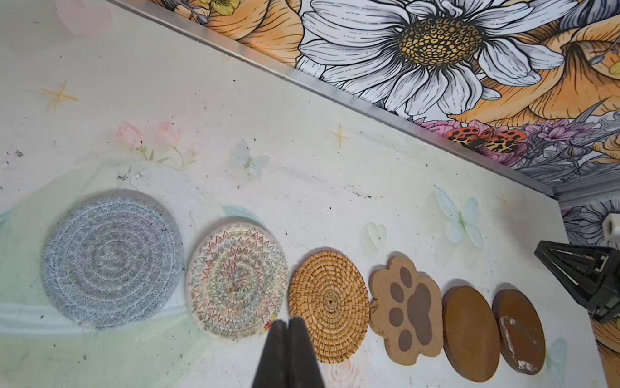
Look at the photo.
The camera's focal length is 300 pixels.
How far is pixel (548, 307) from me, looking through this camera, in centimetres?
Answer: 58.5cm
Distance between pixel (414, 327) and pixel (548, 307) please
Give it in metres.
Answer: 0.337m
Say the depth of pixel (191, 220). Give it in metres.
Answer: 0.305m
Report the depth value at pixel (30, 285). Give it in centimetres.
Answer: 23.0cm
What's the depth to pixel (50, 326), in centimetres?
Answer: 23.2cm
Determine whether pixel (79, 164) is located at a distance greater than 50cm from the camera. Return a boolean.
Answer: false
